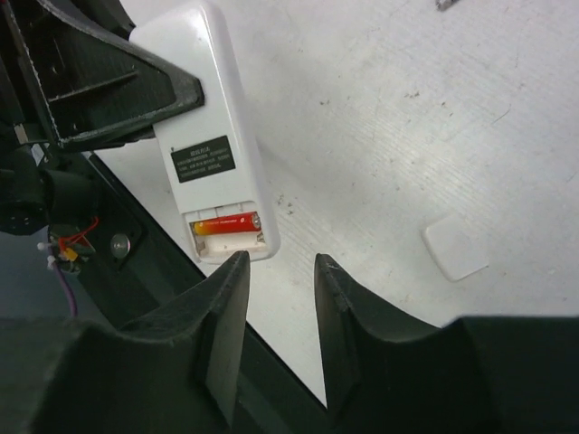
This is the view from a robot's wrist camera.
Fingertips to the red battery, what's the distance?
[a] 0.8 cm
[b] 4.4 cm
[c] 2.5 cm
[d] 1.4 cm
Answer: b
